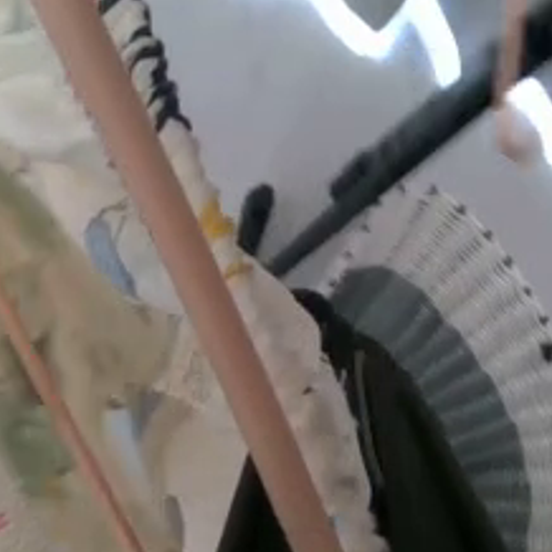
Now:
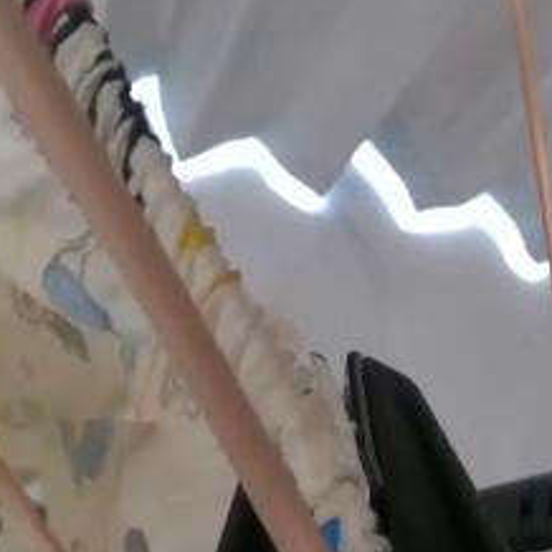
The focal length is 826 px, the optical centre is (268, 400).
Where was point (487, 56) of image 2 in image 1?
out of view
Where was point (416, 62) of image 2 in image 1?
out of view
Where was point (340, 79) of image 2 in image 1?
out of view
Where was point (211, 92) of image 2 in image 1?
out of view
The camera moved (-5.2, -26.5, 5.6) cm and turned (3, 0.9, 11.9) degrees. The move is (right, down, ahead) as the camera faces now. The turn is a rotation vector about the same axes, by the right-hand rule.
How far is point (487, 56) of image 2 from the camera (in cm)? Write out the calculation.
In image 1: out of view, so can't triangulate
Depth: about 85.7 cm
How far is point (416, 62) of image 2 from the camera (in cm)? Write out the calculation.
In image 1: out of view, so can't triangulate
Depth: about 88.3 cm
